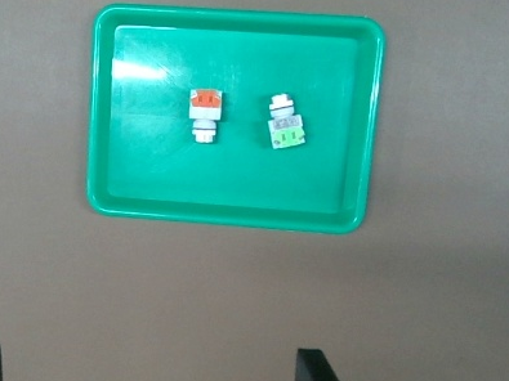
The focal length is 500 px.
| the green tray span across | 0.337 m |
